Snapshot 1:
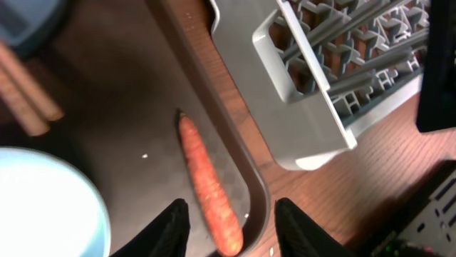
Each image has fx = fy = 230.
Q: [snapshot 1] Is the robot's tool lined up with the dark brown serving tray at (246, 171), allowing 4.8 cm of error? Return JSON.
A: {"value": false}
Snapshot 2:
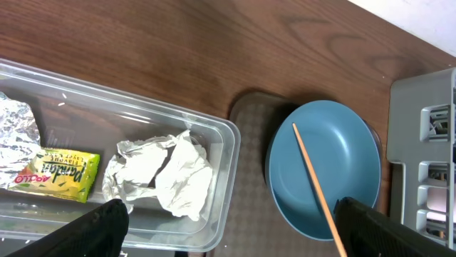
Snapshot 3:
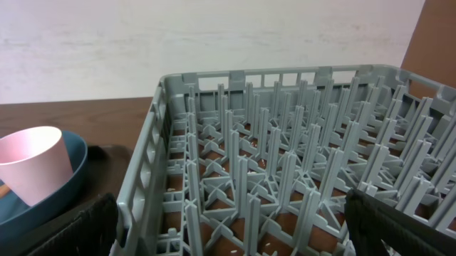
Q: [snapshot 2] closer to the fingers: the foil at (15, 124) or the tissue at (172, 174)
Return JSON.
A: {"value": "tissue"}
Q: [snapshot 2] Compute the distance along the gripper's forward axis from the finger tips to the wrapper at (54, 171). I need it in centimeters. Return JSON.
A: {"value_cm": 14.1}
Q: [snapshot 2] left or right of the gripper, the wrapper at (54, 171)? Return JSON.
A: {"value": "left"}
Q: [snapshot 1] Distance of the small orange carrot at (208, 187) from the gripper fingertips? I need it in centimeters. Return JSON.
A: {"value_cm": 10.4}
